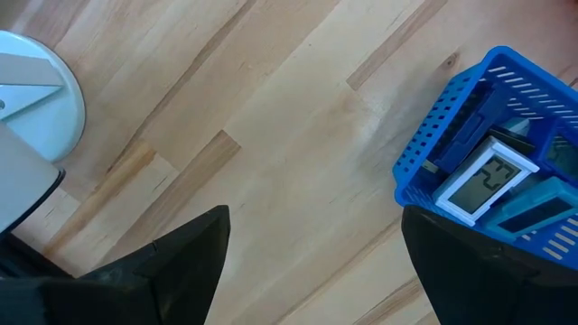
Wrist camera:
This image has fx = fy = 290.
how far left or right do the fingers have to go to be in line with the blue tray at [452, 117] Roughly 9.0 centimetres right for the blue tray at [452, 117].
In the wrist-mounted camera's picture, how far above or below the tool's aim does the blue tray at [452, 117] appear? Offset is 2.1 centimetres up.
Forward distance along the approach axis, fingertips to the blue tray at [452, 117]? It's 8.5 centimetres.
